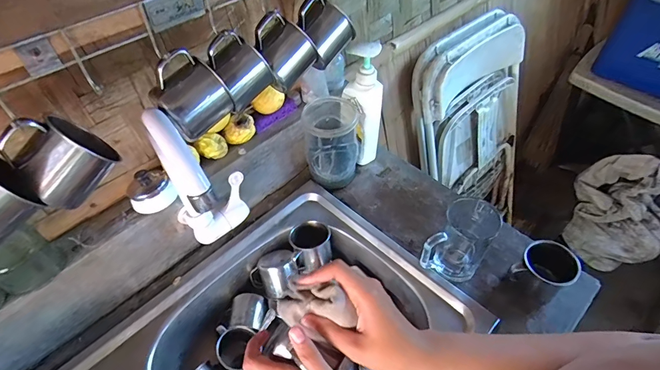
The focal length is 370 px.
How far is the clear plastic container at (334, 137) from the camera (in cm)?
70.7
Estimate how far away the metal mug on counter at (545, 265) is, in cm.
56.1
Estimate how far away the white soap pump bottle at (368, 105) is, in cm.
68.9
